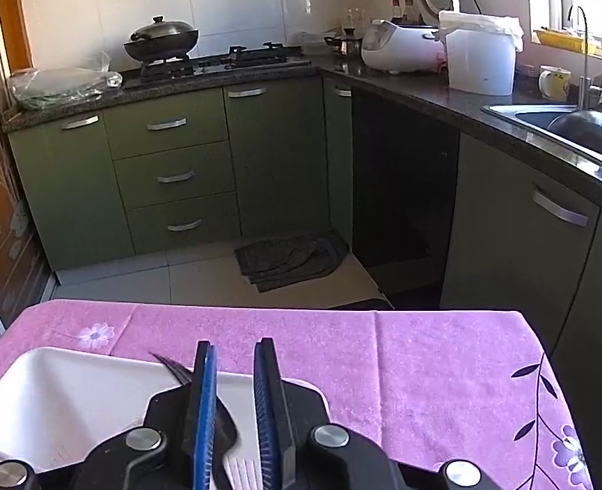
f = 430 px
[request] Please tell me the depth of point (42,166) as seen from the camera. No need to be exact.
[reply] 1.4 m
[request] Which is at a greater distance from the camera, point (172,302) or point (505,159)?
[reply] Point (172,302)
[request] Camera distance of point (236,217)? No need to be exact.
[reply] 1.8 m
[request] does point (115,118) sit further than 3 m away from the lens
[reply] No
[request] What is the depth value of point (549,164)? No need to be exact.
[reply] 0.6 m
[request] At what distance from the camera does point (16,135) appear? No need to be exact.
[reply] 1.4 m
